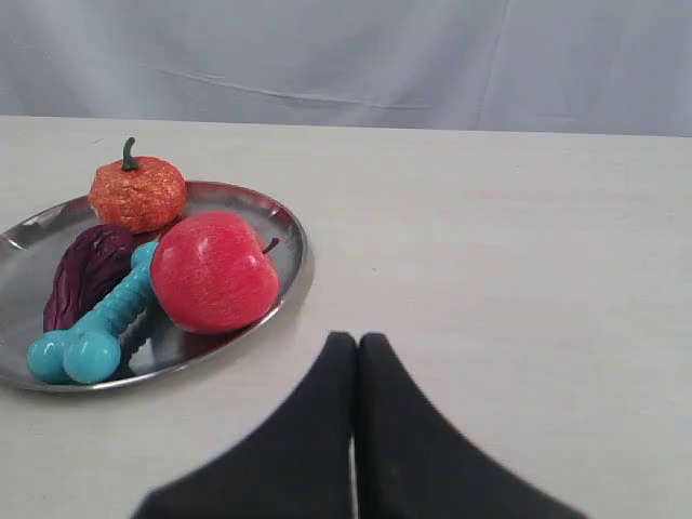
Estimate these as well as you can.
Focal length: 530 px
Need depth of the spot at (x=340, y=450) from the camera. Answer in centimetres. 7.1 cm
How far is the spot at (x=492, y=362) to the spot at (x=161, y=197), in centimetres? 30.9 cm
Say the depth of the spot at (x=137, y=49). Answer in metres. 0.859 m
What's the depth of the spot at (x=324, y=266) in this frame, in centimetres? 44.1 cm
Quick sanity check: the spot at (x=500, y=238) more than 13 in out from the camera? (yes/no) yes
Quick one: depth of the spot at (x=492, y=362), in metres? 0.351 m
